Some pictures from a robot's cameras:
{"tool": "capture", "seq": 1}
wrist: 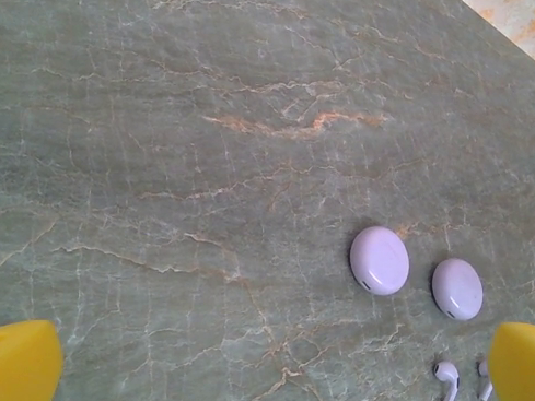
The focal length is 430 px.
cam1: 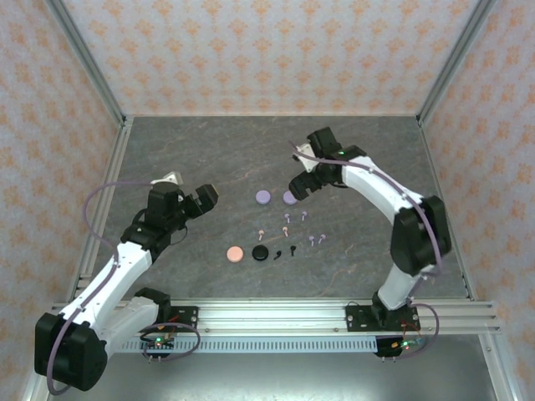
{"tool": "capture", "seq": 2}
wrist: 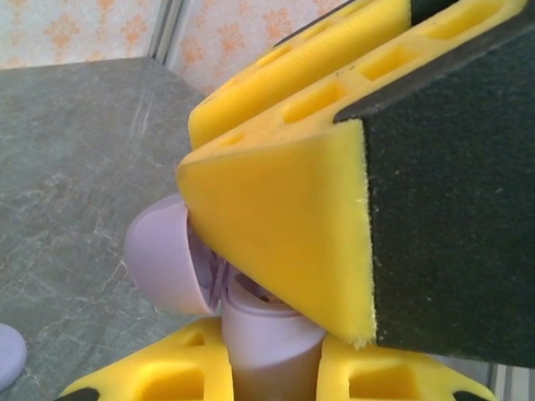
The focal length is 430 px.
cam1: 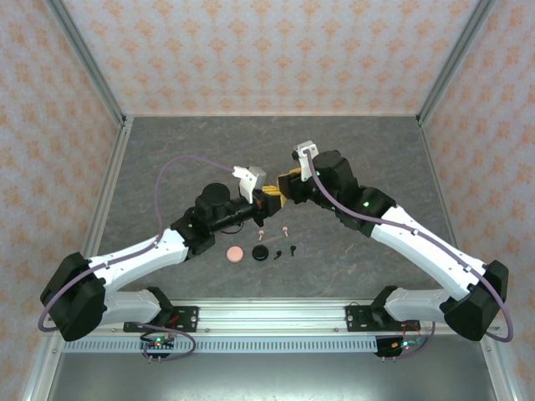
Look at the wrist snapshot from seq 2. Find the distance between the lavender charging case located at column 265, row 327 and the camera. 7.3 centimeters
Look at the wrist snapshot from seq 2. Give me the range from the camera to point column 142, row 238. 8.0 centimeters
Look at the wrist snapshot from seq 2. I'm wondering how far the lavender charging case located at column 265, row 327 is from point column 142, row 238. 2.8 centimeters
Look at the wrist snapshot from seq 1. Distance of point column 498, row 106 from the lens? 50.5 centimeters
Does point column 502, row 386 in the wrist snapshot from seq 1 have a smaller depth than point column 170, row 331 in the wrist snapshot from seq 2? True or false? true
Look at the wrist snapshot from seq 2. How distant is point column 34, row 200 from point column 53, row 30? 33.1 centimeters
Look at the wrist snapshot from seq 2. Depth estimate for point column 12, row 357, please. 29.0 centimeters
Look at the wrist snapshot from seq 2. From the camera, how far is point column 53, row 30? 61.9 centimeters
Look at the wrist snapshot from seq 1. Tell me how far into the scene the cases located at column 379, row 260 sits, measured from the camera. 30.3 centimeters
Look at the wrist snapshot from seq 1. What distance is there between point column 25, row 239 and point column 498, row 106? 50.9 centimeters
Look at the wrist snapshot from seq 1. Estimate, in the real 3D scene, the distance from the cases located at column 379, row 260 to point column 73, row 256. 19.6 centimeters
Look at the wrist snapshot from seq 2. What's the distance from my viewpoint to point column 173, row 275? 7.6 centimeters
